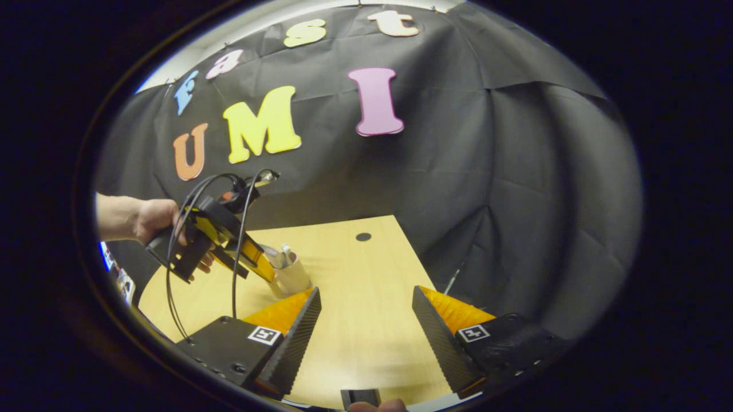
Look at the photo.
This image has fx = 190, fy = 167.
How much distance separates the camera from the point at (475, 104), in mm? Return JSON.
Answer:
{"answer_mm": 562}
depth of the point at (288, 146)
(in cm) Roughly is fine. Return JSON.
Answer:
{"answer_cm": 68}
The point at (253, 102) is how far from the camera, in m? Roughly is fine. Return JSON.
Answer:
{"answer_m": 0.57}
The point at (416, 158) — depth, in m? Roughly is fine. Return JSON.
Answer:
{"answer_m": 0.70}
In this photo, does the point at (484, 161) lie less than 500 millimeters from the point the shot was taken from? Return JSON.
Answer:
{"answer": false}
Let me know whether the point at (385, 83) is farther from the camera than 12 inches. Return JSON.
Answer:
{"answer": true}
